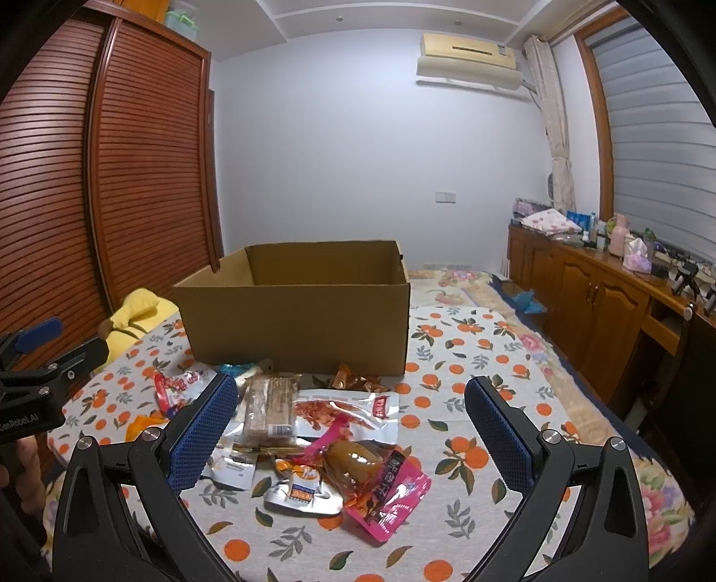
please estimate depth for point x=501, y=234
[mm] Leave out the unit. 2063
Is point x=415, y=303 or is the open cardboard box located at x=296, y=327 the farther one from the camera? point x=415, y=303
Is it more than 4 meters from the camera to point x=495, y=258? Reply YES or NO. NO
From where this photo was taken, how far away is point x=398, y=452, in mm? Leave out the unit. 205
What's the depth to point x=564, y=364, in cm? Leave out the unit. 68.7
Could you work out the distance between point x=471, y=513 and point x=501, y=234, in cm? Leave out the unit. 236.1
